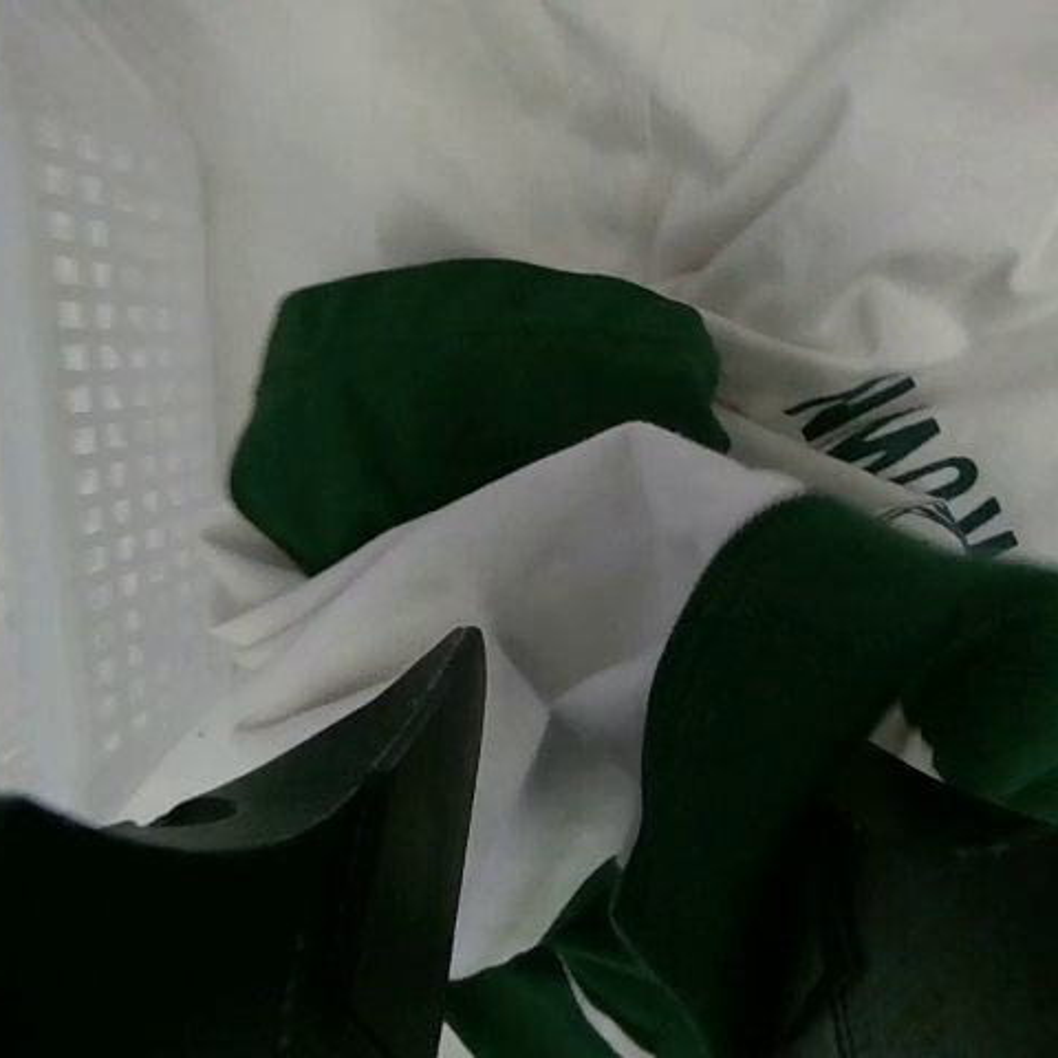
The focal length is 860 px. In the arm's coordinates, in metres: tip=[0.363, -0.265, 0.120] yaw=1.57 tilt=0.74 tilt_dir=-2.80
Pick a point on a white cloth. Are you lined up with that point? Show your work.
White cloth: pixel (1003, 203)
Going straight down, the gripper lands at: (621, 624)
Error right in the image ≈ 0.070 m
Error up in the image ≈ 0.088 m
Image right, in the arm's axes = (cos(yaw), sin(yaw)) = (cos(1.57), sin(1.57)) = (0.001, 1.000)
Image up, in the arm's axes = (-sin(yaw), cos(yaw)) = (-1.000, 0.001)
Move = error right × image right + error up × image up = 0.070 × (0.001, 1.000) + 0.088 × (-1.000, 0.001) = (-0.088, 0.070) m
Target = tip + move = (0.363, -0.265) + (-0.088, 0.070) = (0.275, -0.195) m
Length of the move = √((-0.088)² + 0.070²) = 0.112 m
Lined up (within 0.02 m)? 0.112 ≥ 0.02, so no
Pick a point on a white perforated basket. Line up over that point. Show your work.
White perforated basket: pixel (58, 468)
Going straight down, the gripper lands at: (621, 624)
Error right in the image ≈ -0.130 m
Error up in the image ≈ 0.026 m
Image right, in the arm's axes = (cos(yaw), sin(yaw)) = (cos(1.57), sin(1.57)) = (0.001, 1.000)
Image up, in the arm's axes = (-sin(yaw), cos(yaw)) = (-1.000, 0.001)
Move = error right × image right + error up × image up = -0.130 × (0.001, 1.000) + 0.026 × (-1.000, 0.001) = (-0.026, -0.130) m
Target = tip + move = (0.363, -0.265) + (-0.026, -0.130) = (0.337, -0.395) m
Length of the move = √((-0.026)² + (-0.130)²) = 0.133 m
Lined up to begin with (within 0.02 m)? 0.133 ≥ 0.02, so no
